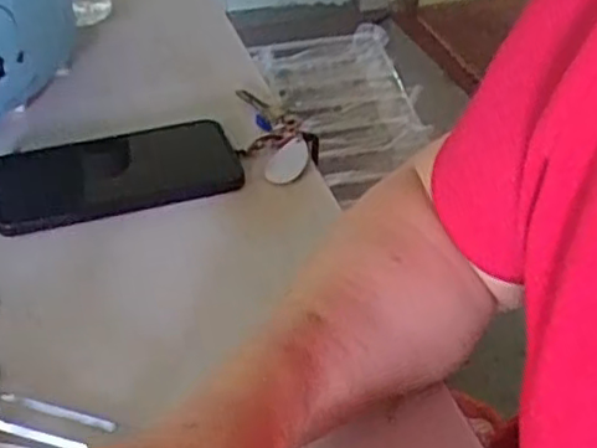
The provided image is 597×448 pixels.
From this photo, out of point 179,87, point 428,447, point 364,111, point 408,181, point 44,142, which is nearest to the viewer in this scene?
point 428,447

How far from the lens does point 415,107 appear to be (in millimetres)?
1050

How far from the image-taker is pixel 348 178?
976 millimetres

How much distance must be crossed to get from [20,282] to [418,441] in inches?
10.15

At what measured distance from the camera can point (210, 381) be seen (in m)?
0.32

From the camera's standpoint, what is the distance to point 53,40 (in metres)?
0.67

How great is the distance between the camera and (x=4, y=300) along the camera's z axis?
0.47m

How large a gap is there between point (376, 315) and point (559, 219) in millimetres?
109

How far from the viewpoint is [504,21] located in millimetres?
2536

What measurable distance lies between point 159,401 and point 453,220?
0.18 metres

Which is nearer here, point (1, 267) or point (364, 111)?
point (1, 267)

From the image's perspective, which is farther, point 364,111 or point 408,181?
point 364,111

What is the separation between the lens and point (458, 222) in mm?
401

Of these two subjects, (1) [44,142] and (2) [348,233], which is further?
(1) [44,142]

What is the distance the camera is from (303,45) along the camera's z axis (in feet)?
4.25

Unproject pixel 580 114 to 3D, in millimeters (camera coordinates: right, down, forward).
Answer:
(99, -38, 277)

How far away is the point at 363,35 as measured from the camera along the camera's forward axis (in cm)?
121.1

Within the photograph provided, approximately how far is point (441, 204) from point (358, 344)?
0.322 ft

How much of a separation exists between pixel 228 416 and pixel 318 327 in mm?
76

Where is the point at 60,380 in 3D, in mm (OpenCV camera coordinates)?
(-130, 85, 420)

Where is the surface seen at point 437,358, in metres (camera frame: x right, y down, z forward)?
(0.074, 0.071, 0.412)

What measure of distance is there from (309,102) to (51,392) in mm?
763

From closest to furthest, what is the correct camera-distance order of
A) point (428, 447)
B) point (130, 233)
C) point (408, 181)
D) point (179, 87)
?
1. point (428, 447)
2. point (408, 181)
3. point (130, 233)
4. point (179, 87)
